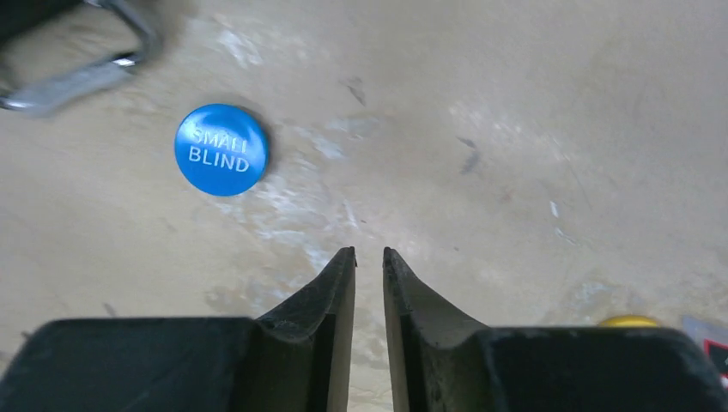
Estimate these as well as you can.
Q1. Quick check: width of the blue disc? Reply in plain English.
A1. 50 millimeters wide.

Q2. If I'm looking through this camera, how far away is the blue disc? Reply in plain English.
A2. Roughly 202 millimeters from the viewpoint.

